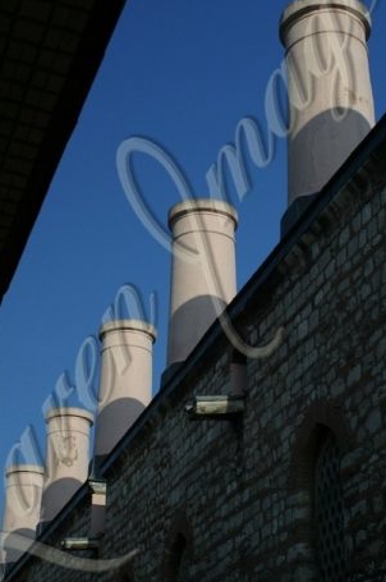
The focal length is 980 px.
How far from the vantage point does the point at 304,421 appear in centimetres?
836

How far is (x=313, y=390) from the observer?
27.1 ft

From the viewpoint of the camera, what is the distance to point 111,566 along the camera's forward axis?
46.2 feet

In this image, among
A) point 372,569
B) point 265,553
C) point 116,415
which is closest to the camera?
point 372,569

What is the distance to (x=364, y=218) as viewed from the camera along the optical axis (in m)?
7.79

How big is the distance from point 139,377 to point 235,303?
25.0 ft

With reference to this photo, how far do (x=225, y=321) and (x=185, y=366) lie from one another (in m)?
1.52

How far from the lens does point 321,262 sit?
8426 mm

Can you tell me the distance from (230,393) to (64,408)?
12.7 meters

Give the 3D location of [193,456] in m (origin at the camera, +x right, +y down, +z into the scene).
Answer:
(0.01, 1.88, 11.23)

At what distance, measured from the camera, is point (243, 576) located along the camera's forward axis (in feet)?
30.2

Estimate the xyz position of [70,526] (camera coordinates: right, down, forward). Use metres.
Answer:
(-2.18, 4.19, 17.48)

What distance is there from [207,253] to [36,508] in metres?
14.7

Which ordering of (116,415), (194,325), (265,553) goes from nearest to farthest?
1. (265,553)
2. (194,325)
3. (116,415)

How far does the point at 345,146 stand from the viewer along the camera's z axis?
389 inches

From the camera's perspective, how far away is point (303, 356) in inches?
336

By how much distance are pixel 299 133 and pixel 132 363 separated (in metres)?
8.17

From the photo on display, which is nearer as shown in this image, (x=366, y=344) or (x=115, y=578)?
(x=366, y=344)

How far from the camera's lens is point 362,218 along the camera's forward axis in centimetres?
783

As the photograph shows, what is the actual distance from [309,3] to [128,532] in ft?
24.3

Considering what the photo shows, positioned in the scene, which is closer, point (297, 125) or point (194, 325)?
point (297, 125)

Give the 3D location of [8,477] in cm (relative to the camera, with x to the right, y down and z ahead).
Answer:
(-515, 520, 2729)

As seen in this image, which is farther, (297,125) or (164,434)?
(164,434)
